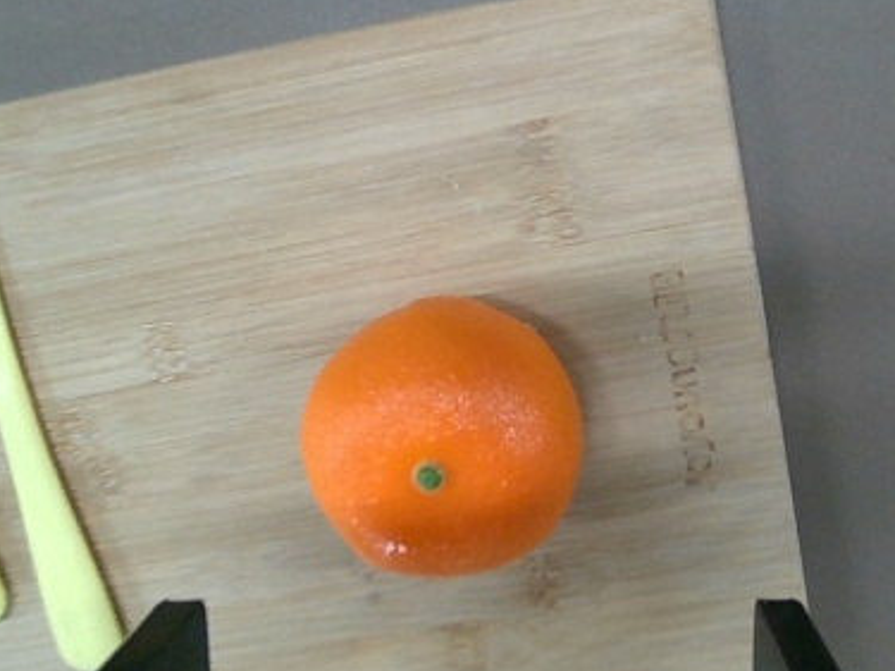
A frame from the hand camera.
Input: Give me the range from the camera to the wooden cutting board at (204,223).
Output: 27.4 cm
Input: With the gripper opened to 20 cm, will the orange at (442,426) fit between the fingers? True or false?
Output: True
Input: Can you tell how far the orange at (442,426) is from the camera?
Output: 22.7 cm
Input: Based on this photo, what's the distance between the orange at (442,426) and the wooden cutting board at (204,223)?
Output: 10.4 cm
